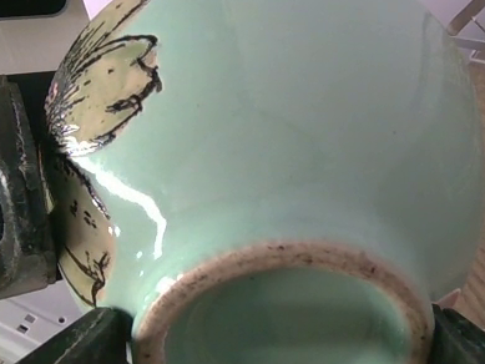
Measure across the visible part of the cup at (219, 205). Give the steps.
Real size ≈ 8.7 cm
Edges: (54, 233), (482, 161)
Size in the image = √((482 − 54)² + (233 − 161)²) = 434 px
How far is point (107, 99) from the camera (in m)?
0.089
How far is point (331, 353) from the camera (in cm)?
9.2
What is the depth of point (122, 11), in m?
0.099
